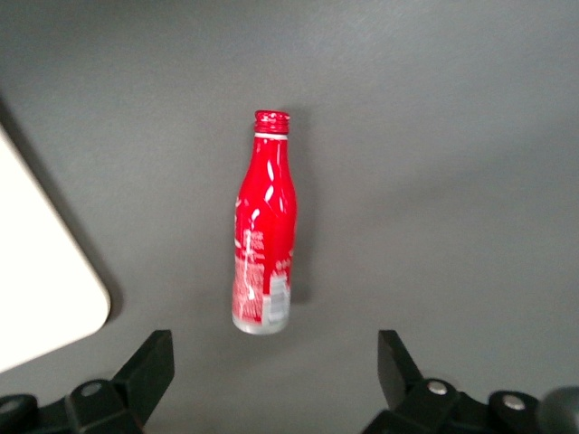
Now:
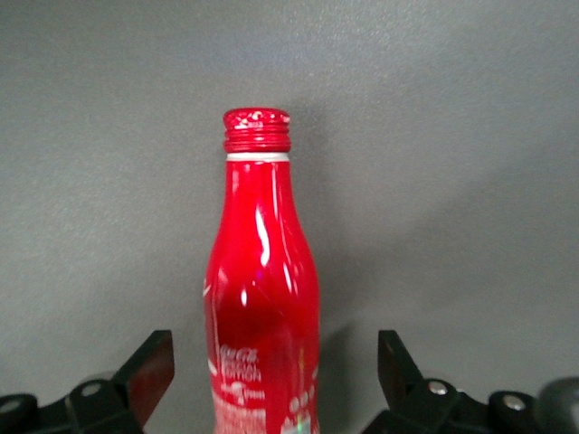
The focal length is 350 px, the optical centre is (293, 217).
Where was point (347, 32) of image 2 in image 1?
[327, 67]
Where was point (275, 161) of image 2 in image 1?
[280, 139]
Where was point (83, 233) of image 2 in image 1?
[164, 169]
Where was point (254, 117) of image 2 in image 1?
[272, 115]
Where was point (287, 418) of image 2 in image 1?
[274, 270]
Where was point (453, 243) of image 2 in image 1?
[377, 194]
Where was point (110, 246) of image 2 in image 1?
[180, 178]
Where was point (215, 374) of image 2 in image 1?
[239, 246]
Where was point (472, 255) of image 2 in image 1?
[387, 202]
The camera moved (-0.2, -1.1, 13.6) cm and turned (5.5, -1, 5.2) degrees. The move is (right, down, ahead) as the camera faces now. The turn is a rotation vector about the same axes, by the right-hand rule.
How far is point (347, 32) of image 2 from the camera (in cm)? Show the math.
Match in image 1: (327, 67)
Lens distortion: small
With the camera's turn undone = (327, 67) rotated by (-5.5, 1, -5.2) degrees = (320, 102)
Shift in y = 102 - 32 = 70 px
Pixels from centre = 102 - 217 = -115 px
Depth = (focal length * move down - pixels from centre * move ahead) / shift = (350 * (-1.1) - (-115) * 13.6) / 70 = (-385 - (-1564)) / 70 = 1179 / 70 = 16.8 cm
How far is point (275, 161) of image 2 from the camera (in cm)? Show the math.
Match in image 1: (280, 139)
Lens distortion: small
With the camera's turn undone = (280, 139) rotated by (-5.5, 1, -5.2) degrees = (281, 175)
Shift in y = 175 - 161 = 14 px
Pixels from centre = 175 - 217 = -42 px
Depth = (focal length * move down - pixels from centre * move ahead) / shift = (350 * (-1.1) - (-42) * 13.6) / 14 = (-385 - (-571.2)) / 14 = 186.2 / 14 = 13.3 cm
